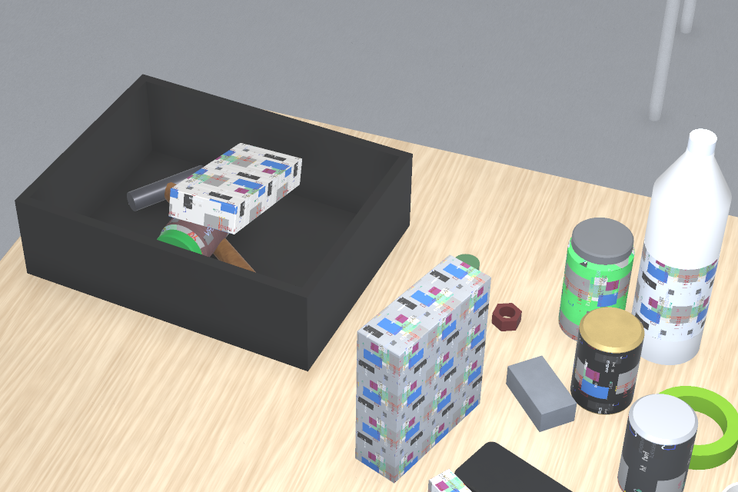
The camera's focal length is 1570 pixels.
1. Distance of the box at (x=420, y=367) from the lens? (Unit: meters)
1.67
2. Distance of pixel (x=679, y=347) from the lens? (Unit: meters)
1.88
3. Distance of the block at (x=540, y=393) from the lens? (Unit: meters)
1.81
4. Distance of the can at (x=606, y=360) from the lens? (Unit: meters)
1.77
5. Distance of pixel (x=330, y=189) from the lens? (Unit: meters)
2.09
